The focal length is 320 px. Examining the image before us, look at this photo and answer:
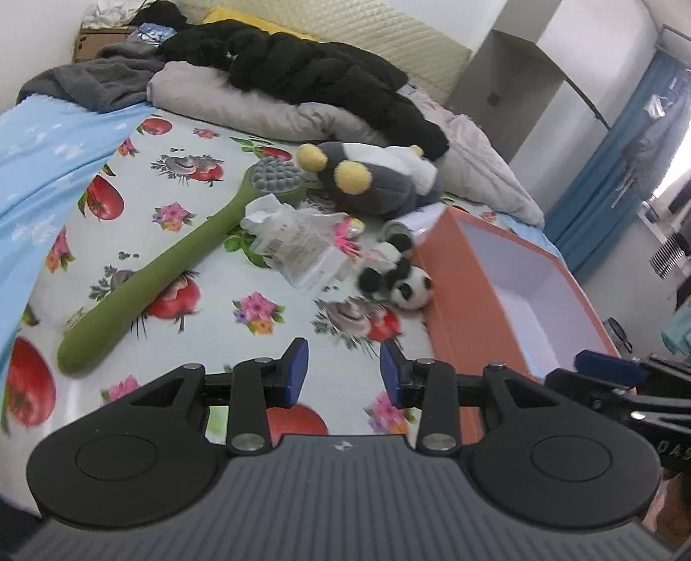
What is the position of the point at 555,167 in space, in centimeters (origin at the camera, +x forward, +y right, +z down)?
(193.0, 155.8, -76.8)

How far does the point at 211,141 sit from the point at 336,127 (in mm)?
276

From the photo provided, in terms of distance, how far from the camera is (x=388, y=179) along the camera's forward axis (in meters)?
0.489

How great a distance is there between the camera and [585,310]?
0.465 m

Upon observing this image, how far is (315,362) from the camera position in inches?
12.83

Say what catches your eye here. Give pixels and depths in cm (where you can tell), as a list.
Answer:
- crumpled clear packet (298, 241)
- light blue cloth (47, 164)
- small panda plush (397, 280): 42.6 cm
- long green massage brush (172, 267): 30.5 cm

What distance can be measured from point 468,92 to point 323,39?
1066 millimetres

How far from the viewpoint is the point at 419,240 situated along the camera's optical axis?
1.662 ft

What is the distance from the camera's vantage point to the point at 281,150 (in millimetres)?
620

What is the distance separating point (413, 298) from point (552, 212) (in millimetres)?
2504

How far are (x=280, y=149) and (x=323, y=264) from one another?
345mm

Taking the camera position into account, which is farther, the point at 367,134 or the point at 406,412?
the point at 367,134

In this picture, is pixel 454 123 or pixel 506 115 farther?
pixel 506 115

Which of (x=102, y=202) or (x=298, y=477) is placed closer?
(x=298, y=477)

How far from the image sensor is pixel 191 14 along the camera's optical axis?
4.006ft

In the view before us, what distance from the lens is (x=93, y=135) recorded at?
0.411 meters

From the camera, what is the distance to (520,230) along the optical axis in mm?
926

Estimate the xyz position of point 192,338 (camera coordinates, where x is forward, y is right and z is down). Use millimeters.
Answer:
(283, -146, 65)
